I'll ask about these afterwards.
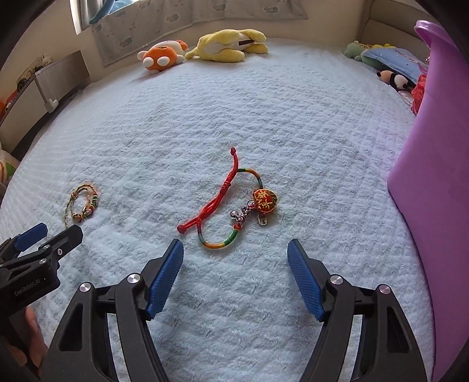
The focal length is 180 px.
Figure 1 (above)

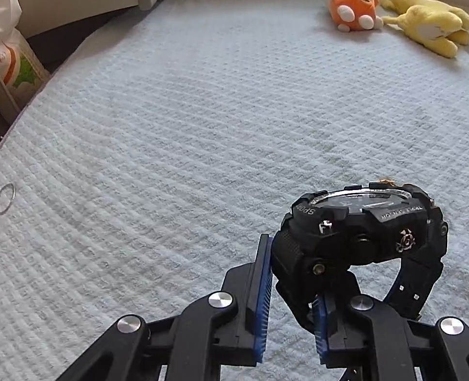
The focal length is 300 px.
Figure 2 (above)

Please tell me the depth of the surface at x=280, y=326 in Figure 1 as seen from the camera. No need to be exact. 95 mm.
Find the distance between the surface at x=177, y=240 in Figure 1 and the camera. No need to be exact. 112 mm.
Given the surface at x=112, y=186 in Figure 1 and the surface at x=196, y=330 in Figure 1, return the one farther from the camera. The surface at x=112, y=186 in Figure 1.
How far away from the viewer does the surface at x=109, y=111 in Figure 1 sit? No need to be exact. 287 mm.
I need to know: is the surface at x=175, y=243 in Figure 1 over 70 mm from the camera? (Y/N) Y.
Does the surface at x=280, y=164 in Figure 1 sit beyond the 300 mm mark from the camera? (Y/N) N.
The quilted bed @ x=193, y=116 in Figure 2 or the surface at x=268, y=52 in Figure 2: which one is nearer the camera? The quilted bed @ x=193, y=116 in Figure 2.
